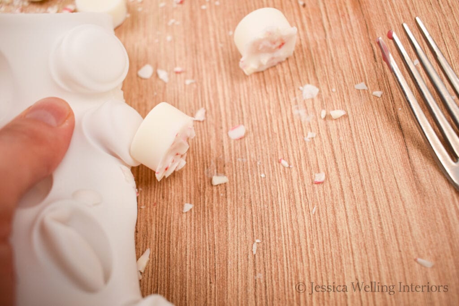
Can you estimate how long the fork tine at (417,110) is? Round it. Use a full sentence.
Measured along its longest side, the fork tine at (417,110) is about 0.05 meters.

